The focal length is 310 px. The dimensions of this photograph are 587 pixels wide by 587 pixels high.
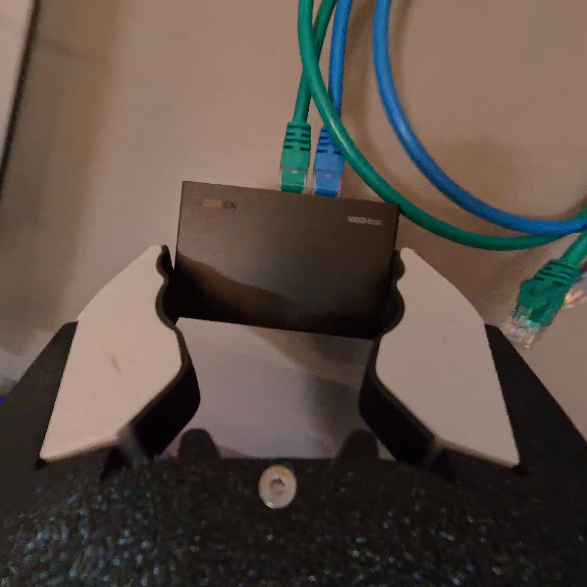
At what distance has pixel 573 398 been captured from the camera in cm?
18.2

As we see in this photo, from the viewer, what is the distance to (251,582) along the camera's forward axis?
43 mm

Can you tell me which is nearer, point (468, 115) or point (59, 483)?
point (59, 483)

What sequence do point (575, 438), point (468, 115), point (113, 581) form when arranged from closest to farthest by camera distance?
point (113, 581) < point (575, 438) < point (468, 115)

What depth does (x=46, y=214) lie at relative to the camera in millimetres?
203

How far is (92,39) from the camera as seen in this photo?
172 millimetres

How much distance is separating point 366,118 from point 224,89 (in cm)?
8.2

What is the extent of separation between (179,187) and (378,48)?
0.421ft

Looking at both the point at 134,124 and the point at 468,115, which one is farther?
the point at 134,124

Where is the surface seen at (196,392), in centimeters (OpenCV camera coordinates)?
(-2.4, 2.3, 7.7)

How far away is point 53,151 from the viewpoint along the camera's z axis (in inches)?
7.57

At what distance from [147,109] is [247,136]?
0.213 feet

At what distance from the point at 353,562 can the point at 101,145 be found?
0.233m

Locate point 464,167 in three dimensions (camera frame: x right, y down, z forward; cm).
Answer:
(8.8, -6.7, 16.3)

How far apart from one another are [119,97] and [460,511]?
0.239 meters

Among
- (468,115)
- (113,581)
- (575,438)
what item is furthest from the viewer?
(468,115)

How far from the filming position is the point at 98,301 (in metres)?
0.090

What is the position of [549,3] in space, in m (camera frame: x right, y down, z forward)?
(0.118, -0.135, 0.141)

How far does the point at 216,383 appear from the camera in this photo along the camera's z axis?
213mm

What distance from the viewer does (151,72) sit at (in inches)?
6.79

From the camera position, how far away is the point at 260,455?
220 millimetres

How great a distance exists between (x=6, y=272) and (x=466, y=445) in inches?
11.48
